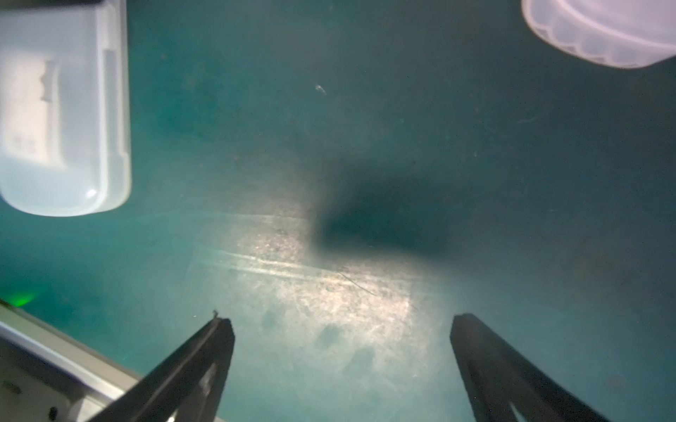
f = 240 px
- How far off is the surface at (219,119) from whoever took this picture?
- 6 in
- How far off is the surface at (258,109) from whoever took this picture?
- 6 in
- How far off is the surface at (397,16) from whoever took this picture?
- 6 in
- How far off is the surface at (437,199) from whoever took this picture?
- 6 in
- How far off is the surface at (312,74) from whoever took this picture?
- 6 in
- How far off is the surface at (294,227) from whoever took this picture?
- 6 in
